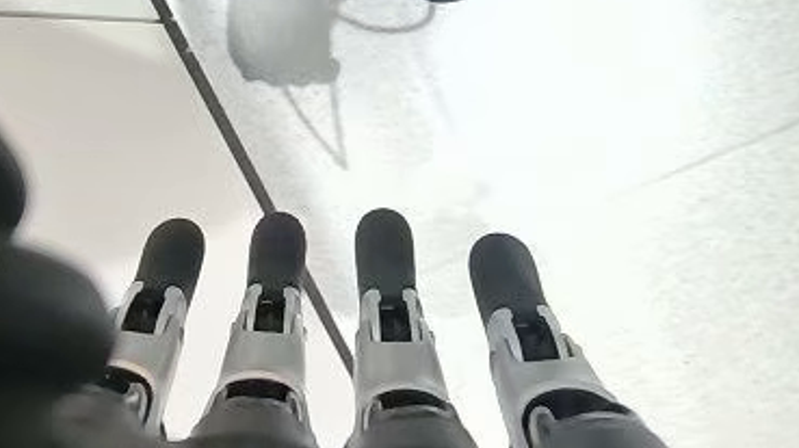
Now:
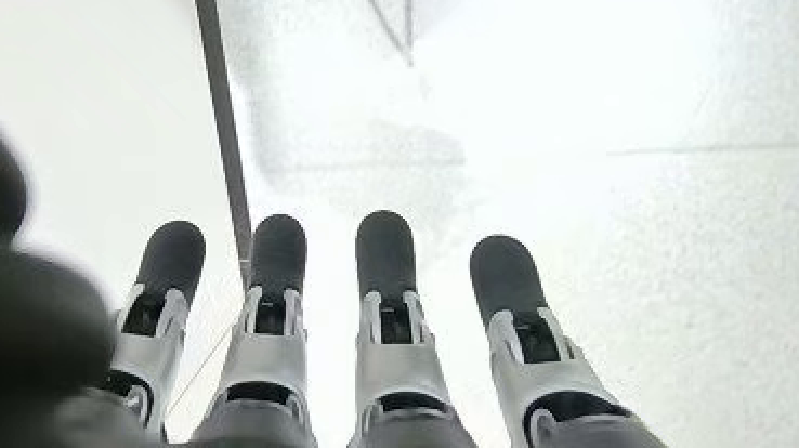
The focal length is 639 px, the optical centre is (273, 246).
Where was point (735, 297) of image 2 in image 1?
out of view
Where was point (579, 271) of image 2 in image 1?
[702, 289]
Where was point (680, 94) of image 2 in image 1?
[728, 89]
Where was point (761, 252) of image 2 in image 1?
out of view
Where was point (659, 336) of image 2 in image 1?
out of view
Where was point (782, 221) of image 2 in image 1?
out of view
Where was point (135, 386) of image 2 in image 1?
on the gripper
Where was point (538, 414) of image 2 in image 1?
on the gripper
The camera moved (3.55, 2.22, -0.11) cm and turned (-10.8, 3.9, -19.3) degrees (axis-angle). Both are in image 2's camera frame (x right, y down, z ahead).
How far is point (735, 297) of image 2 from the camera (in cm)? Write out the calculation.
Match in image 1: out of view, so can't triangulate
Depth ≈ 51.3 cm
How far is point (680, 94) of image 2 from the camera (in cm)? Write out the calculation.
Match in image 1: (728, 89)
Lens distortion: small
Without the rotation = (728, 89) rotated by (10.8, -3.9, 19.3) degrees = (728, 123)
Shift in x = 728 - 680 = 48 px
Pixels from centre = 728 - 273 = 455 px
Depth = (focal length · move right - pixels from centre · move ahead) / shift = (639 · 3.55 - 455 · (-0.11)) / 48 = (2268.45 - (-50.05)) / 48 = 2318.5 / 48 = 48.3 cm
